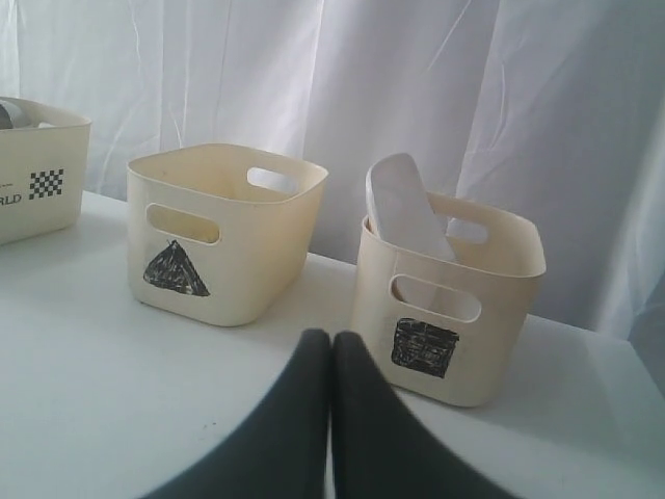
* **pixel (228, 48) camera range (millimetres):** 816
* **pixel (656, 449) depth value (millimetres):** 475
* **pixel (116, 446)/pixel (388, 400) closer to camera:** pixel (388, 400)
